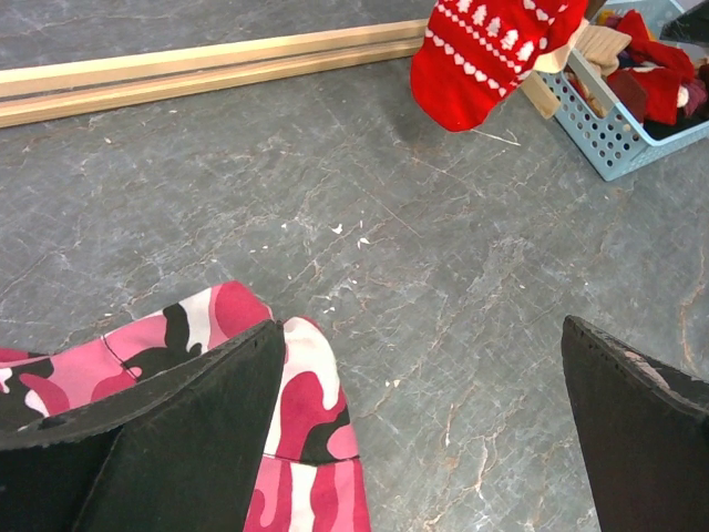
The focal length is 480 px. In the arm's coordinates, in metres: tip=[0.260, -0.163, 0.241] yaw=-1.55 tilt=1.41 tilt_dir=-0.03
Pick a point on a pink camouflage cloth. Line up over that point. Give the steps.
Pink camouflage cloth: pixel (20, 385)
Spot straight below the gripper: (327, 439)
Gap right in the image ≈ -0.179 m
Gap up in the image ≈ 0.021 m
Image right, in the arm's axes = (cos(yaw), sin(yaw)) = (cos(-1.55), sin(-1.55)) = (0.021, -1.000)
Image up, in the arm's axes = (-sin(yaw), cos(yaw)) = (1.000, 0.021)
Move = gap right × image right + gap up × image up = -0.179 × (0.021, -1.000) + 0.021 × (1.000, 0.021) = (0.017, 0.179) m
Target = tip + move = (0.260, -0.163) + (0.017, 0.179) = (0.277, 0.016) m
Distance to move = √(0.017² + 0.179²) = 0.180 m
Lined up before the move (within 0.02 m)? 0.180 ≥ 0.02, so no
